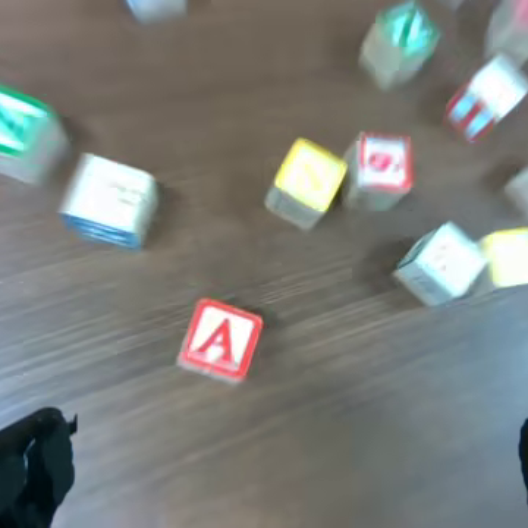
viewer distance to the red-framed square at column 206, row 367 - 23.6 cm
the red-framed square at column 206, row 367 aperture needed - 3.4 cm
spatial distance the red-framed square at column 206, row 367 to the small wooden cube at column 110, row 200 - 9.9 cm
